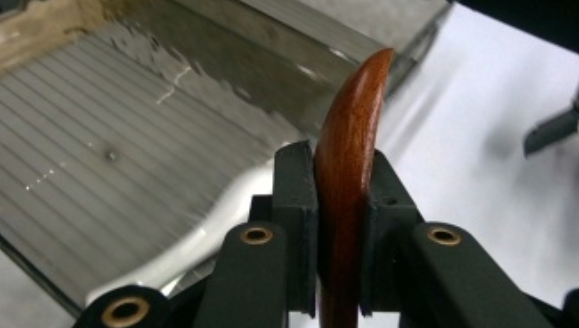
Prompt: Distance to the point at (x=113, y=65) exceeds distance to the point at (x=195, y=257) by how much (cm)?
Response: 8.6 cm.

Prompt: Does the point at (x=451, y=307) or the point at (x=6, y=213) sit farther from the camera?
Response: The point at (x=6, y=213).

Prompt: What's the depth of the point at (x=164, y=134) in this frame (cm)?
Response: 26.5 cm.

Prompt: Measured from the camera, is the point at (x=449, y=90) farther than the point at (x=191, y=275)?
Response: Yep.

